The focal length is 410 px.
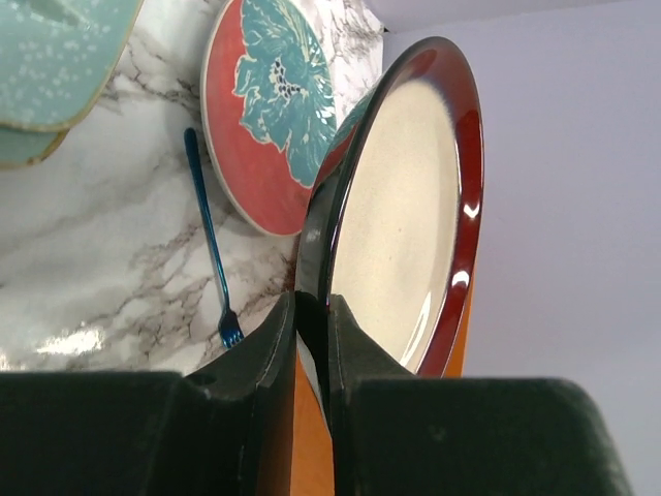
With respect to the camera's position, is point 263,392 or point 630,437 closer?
point 263,392

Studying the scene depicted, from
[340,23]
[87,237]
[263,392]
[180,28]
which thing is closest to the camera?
[263,392]

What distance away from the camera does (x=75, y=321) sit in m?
0.24

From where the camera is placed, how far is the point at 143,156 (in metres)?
0.27

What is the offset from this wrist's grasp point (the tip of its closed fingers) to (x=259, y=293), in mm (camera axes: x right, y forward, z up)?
(-67, 257, -22)

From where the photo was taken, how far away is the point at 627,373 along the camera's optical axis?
602 millimetres

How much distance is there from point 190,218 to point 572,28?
614 millimetres

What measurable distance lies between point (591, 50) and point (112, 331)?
69.7 cm

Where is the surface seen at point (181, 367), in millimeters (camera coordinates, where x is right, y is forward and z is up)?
(-120, 318, -90)

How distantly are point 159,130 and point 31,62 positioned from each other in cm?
9.7

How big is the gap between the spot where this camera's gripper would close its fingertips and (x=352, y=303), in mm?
33

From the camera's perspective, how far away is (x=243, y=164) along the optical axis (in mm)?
346

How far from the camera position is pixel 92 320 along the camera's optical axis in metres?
0.25

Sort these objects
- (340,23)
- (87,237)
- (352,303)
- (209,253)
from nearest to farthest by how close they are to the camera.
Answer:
(352,303) < (87,237) < (209,253) < (340,23)

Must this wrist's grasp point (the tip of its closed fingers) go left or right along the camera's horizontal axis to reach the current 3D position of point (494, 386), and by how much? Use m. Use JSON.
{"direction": "right", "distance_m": 0.020}

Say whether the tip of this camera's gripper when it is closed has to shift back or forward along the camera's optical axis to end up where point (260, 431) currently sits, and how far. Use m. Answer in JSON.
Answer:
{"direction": "back", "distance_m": 0.079}

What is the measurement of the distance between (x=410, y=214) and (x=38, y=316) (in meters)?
0.21

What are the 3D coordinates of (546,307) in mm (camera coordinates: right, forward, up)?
(339, 638, -86)

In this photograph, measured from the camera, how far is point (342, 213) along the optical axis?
0.395ft

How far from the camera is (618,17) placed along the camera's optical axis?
0.56 m

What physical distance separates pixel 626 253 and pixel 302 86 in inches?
20.51

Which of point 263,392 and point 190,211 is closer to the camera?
point 263,392

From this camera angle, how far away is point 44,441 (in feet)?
0.10

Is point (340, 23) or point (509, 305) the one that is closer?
point (340, 23)

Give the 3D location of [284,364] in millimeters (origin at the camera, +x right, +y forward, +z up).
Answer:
(-12, 97, -27)

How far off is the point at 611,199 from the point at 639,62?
19.0 cm

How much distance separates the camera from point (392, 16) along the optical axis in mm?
636
